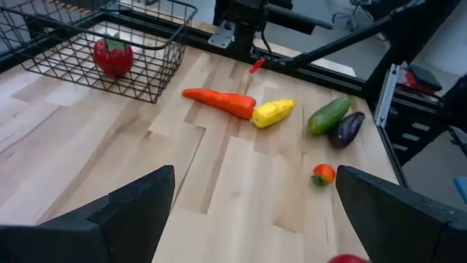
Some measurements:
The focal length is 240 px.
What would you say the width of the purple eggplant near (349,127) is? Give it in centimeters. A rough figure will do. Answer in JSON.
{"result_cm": 4}
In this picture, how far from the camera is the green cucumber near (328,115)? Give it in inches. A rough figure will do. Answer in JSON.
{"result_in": 18}
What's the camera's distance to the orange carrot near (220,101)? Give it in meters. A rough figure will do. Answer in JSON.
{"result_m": 0.45}
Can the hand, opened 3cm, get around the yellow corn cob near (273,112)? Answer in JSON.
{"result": false}
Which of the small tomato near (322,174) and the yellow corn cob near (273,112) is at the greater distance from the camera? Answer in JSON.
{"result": "yellow corn cob"}
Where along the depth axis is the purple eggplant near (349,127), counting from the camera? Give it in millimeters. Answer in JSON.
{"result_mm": 455}
